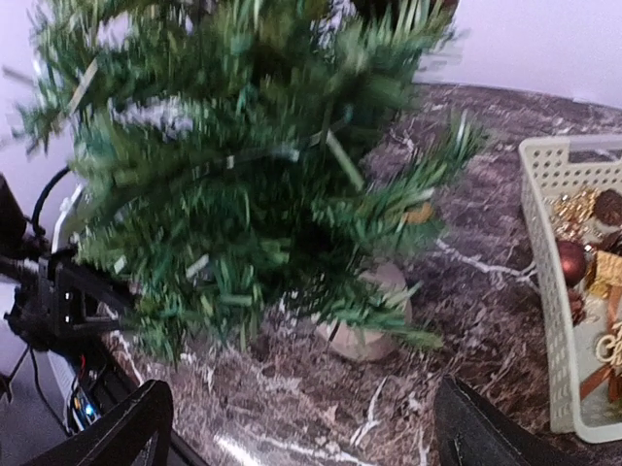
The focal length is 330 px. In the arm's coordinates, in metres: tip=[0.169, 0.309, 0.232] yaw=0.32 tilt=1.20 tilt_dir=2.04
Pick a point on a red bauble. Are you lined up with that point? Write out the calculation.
Red bauble: pixel (573, 259)
Where the gripper would land if lowered straight down: (390, 447)
Error right in the image ≈ 0.205 m
Error up in the image ≈ 0.119 m
Image right, in the arm's axes = (cos(yaw), sin(yaw)) = (cos(0.32), sin(0.32)) = (0.949, 0.315)
Image up, in the arm's axes = (-sin(yaw), cos(yaw)) = (-0.315, 0.949)
Move = error right × image right + error up × image up = 0.205 × (0.949, 0.315) + 0.119 × (-0.315, 0.949) = (0.157, 0.178) m
Target = tip + move = (0.169, 0.309) + (0.157, 0.178) = (0.326, 0.487) m
Distance to move = √(0.157² + 0.178²) = 0.237 m
Lined up (within 0.02 m)? 0.237 ≥ 0.02, so no
